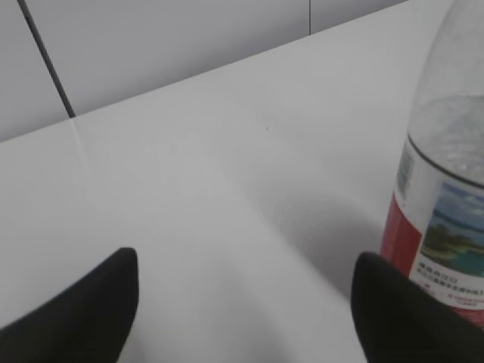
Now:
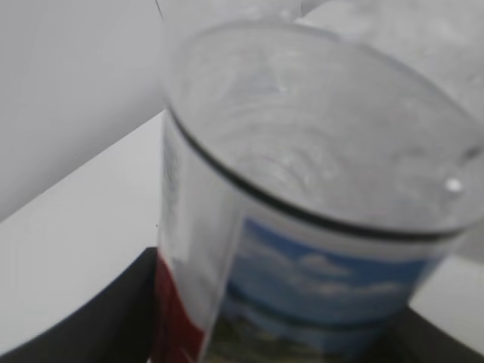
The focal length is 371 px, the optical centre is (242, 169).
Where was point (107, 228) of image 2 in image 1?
[226, 117]
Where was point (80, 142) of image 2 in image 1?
[214, 46]
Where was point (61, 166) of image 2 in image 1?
[195, 62]
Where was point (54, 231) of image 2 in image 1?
[186, 108]
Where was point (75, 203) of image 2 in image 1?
[203, 92]
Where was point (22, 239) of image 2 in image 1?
[161, 107]
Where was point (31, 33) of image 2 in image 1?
out of view
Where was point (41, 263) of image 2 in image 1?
[175, 127]
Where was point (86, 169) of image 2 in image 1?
[214, 70]
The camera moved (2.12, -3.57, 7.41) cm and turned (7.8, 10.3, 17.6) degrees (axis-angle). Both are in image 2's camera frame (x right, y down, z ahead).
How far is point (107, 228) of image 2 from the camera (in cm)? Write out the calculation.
In image 1: (226, 117)
Lens distortion: small
Without the rotation = (226, 117) rotated by (-7.8, -10.3, -17.6) degrees = (152, 184)
Disparity in x = 152 - 107 = 45 px
Pixels from centre = 152 - 242 = -90 px
Depth = (focal length × move right - pixels from centre × move ahead) / disparity = (371 × 2.12 - (-90) × 7.41) / 45 = (786.52 - (-666.9)) / 45 = 1453.42 / 45 = 32.3 cm
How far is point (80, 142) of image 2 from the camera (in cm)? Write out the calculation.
In image 1: (214, 46)
Lens distortion: small
Without the rotation = (214, 46) rotated by (-7.8, -10.3, -17.6) degrees = (119, 120)
Disparity in x = 119 - 80 = 39 px
Pixels from centre = 119 - 242 = -123 px
Depth = (focal length × move right - pixels from centre × move ahead) / disparity = (371 × 2.12 - (-123) × 7.41) / 39 = (786.52 - (-911.43)) / 39 = 1697.95 / 39 = 43.5 cm
